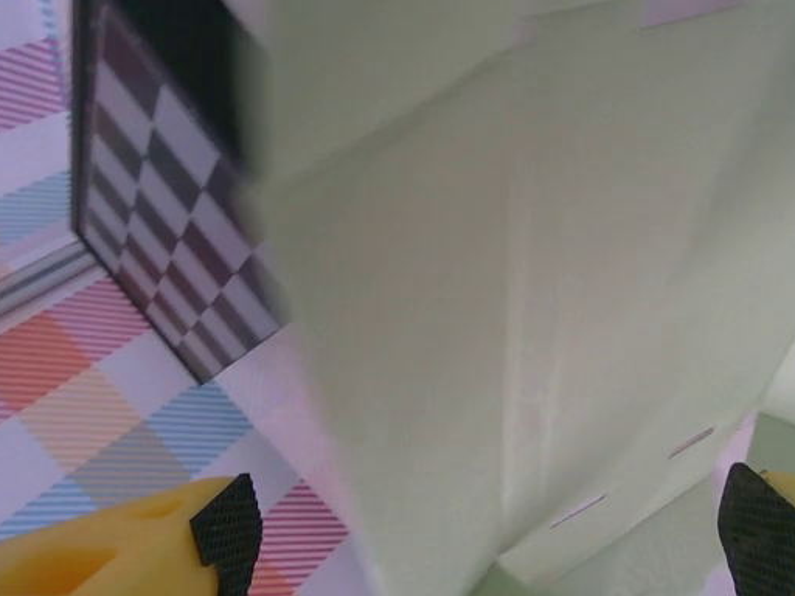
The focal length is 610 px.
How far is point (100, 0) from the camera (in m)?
0.265
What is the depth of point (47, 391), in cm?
67.0
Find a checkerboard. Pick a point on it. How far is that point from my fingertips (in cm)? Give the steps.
Where the fingertips would meet: at (490, 505), depth ≈ 9.3 cm
Checkerboard: at (162, 225), depth ≈ 38.0 cm
Ahead = object depth - fingertip depth = 38.0 - 9.3 = 28.7 cm
Right of the fingertips ≈ -20.1 cm
Down from the fingertips ≈ -6.6 cm
Total distance = sqrt(ahead^2 + right^2 + down^2) = sqrt(28.7^2 + (-20.1)^2 + (-6.6)^2) = 35.7 cm
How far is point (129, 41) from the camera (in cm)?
27.0
